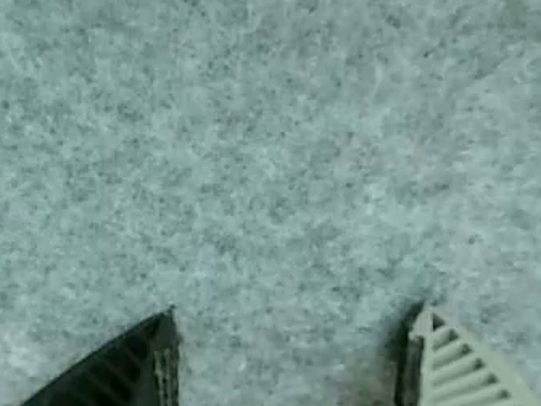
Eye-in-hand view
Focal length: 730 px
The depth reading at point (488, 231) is 5 in.
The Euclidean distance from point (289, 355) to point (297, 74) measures 2 in.
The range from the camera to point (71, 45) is 5 in.
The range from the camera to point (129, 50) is 5 in.
